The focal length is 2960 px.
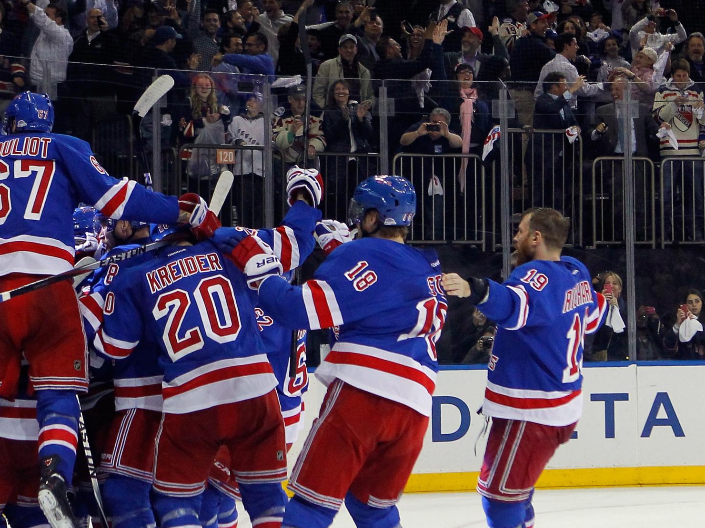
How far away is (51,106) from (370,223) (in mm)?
1980

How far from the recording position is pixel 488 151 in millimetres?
16673

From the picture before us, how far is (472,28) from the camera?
20.6 metres

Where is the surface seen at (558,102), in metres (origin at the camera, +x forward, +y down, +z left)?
(16.94, -0.92, -1.18)

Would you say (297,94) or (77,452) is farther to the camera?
(297,94)

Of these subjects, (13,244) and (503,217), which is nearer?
(13,244)

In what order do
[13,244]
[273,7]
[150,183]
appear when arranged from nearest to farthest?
[13,244]
[150,183]
[273,7]

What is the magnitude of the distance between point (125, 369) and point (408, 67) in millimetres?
9845

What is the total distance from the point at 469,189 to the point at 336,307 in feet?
26.6

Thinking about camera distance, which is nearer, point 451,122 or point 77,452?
point 77,452

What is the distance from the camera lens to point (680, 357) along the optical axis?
17.5 metres

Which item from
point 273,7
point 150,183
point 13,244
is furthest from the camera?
point 273,7

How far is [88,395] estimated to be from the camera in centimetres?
1002

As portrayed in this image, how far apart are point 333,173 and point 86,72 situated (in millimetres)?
1944

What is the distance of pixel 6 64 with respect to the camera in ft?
47.4

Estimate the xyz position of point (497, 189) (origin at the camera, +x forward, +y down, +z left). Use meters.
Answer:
(16.72, -0.42, -0.82)

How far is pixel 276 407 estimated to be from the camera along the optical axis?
9.14m

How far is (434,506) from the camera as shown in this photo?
15822mm

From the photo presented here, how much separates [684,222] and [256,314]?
7.84 meters

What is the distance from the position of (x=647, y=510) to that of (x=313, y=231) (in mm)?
6133

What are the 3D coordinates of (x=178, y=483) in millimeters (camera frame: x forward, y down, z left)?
(9056, 671, 533)

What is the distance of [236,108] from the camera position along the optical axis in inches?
628

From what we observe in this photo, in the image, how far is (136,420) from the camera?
9.48 meters
